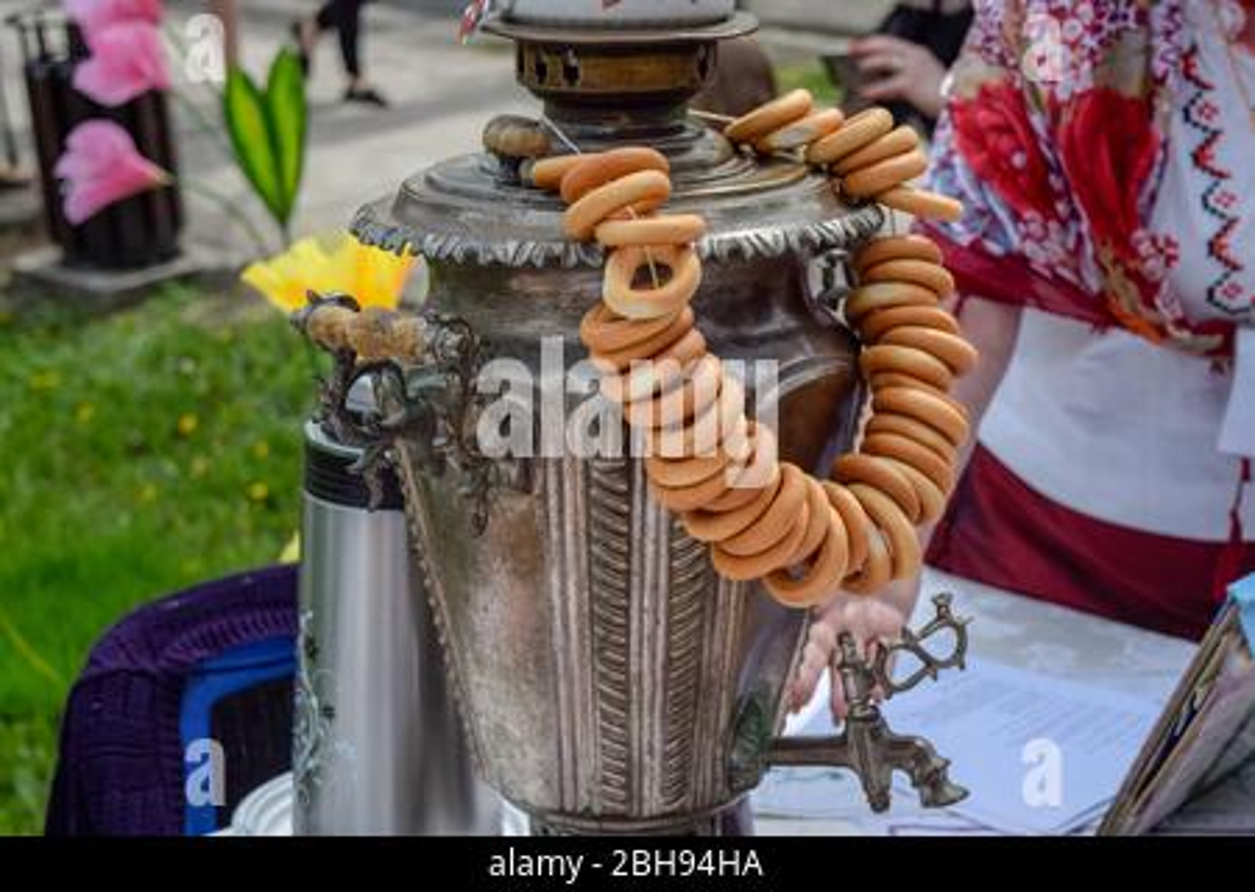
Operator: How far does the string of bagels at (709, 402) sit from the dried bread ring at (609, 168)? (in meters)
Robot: approx. 0.12 m
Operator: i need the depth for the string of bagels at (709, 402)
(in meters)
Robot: approx. 1.22 m
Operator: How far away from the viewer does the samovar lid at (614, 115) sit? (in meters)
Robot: approx. 1.31 m
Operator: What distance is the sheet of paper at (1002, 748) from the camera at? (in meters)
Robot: approx. 1.67 m
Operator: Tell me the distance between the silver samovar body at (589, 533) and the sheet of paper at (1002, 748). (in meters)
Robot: approx. 0.48 m
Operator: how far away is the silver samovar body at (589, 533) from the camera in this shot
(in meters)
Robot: approx. 1.30 m
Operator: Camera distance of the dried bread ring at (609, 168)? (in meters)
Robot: approx. 1.23 m
